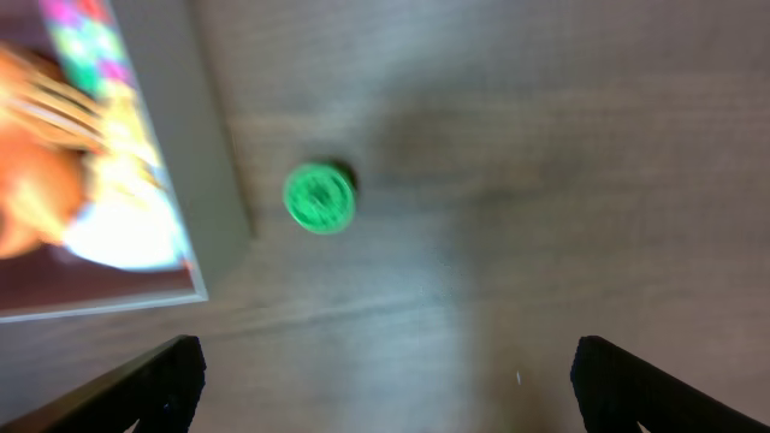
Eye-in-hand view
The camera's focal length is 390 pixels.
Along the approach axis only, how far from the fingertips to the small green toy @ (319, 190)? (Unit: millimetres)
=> About 199mm, forward only.
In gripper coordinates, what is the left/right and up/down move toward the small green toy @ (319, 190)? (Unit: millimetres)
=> It's 47mm left and 33mm down in the gripper's frame.
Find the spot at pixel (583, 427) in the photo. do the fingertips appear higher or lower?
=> The fingertips are higher in the photo.
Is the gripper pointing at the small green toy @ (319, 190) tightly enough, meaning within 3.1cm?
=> no
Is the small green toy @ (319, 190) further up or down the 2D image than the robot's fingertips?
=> In the 2D image, the small green toy @ (319, 190) appears further up.
